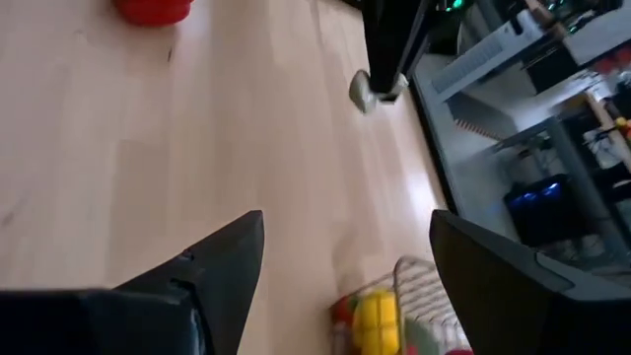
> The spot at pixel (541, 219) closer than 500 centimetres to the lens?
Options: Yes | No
Yes
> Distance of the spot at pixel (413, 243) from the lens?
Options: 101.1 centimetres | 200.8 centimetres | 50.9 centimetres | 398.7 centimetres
50.9 centimetres
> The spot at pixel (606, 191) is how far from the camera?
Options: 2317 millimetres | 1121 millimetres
2317 millimetres
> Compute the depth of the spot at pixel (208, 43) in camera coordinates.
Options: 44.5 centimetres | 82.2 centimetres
44.5 centimetres
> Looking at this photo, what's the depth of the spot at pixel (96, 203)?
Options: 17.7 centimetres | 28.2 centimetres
28.2 centimetres
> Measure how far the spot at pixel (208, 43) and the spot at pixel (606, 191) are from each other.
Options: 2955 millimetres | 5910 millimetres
2955 millimetres
